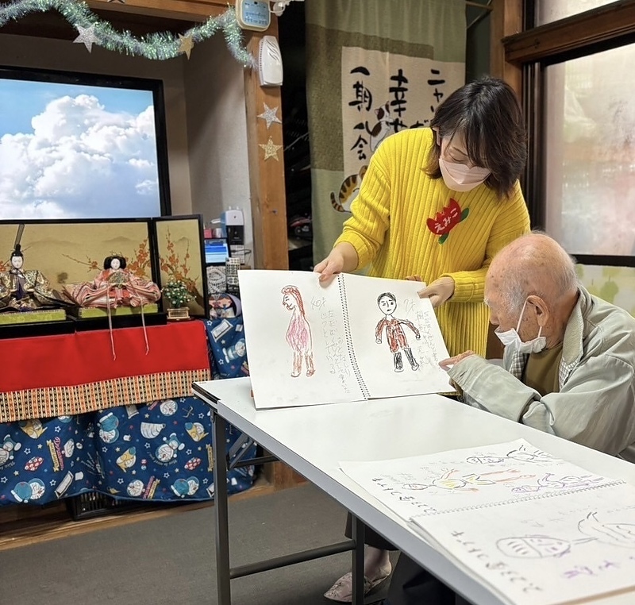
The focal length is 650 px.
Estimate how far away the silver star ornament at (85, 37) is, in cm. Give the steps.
Edge pixels: (90, 25), (90, 52)
Actual size: about 9.7 cm
Size in the image = 52 - 25 = 27 px
Depth = focal length * actual size / size in the image = 650 * 9.7 / 27 = 233.5 cm
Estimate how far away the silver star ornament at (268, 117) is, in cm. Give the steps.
Edge pixels: (267, 104), (267, 128)
Actual size: about 9.5 cm
Size in the image = 128 - 104 = 24 px
Depth = focal length * actual size / size in the image = 650 * 9.5 / 24 = 257.3 cm
